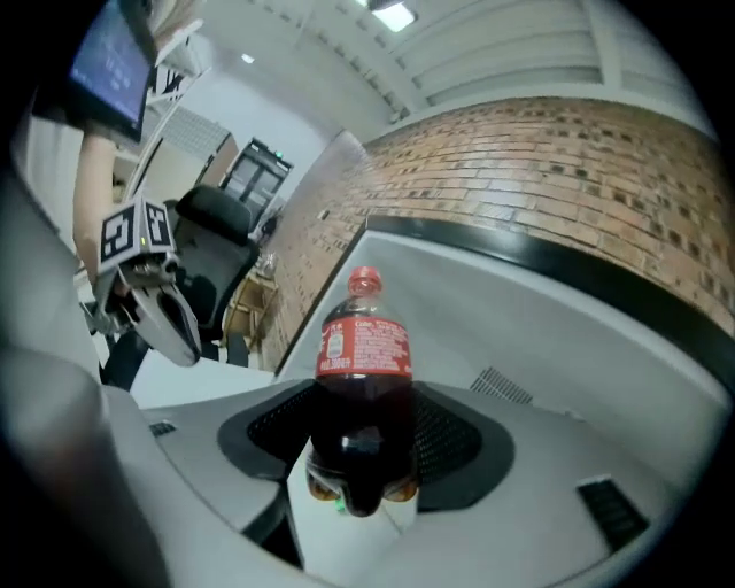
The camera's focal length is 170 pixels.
(1) Say the depth of the bottle located at (x=362, y=366). Report lengths in mm. No need to be exact. Say it as you would aloud.
Solution: Ninety-six millimetres
(2) Guess how far the spot at pixel (x=260, y=280) is from the lens. Report lengths in mm. No need to be exact. Say it as you would aloud.
Solution: One thousand two hundred ninety-four millimetres
(3) Which one is closer up, the spot at pixel (x=436, y=411) or the spot at pixel (x=242, y=244)?
Solution: The spot at pixel (x=436, y=411)
(4) Please give distance of the bottle located at (x=362, y=366) from the spot at pixel (x=338, y=270). Report lengths in mm. No need to be exact. Say it as you would aloud.
Solution: One hundred forty-four millimetres
(5) Say which is more distant from the camera: the spot at pixel (x=338, y=270) or the spot at pixel (x=333, y=229).
Solution: The spot at pixel (x=333, y=229)
(6) Identify whichever of the spot at pixel (x=416, y=240) and the spot at pixel (x=497, y=252) lies farther from the camera.
Solution: The spot at pixel (x=416, y=240)
(7) Could you tell me how far apart the spot at pixel (x=497, y=252) and the spot at pixel (x=242, y=244) really are? Report lengths in mm. No need to be exact. Say it as you would aloud.
Solution: Nine hundred four millimetres
